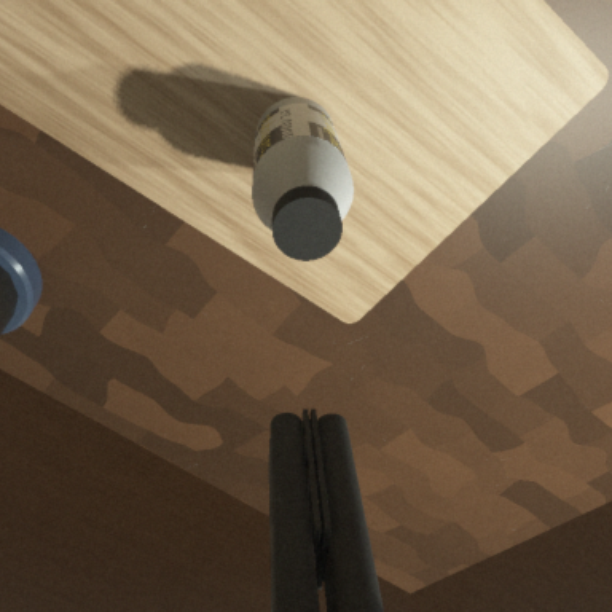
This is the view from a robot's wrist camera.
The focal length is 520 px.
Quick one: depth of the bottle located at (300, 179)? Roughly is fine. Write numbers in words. twenty-three centimetres
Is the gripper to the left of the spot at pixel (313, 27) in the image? yes
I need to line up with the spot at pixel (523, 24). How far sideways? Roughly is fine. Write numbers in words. thirteen centimetres to the right
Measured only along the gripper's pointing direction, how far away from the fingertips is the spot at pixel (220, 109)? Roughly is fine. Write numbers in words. twenty-four centimetres
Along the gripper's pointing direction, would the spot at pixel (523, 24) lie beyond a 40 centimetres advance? no
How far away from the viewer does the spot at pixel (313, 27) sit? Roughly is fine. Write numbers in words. twenty-nine centimetres
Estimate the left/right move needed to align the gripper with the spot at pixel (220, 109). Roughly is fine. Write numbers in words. four centimetres to the left
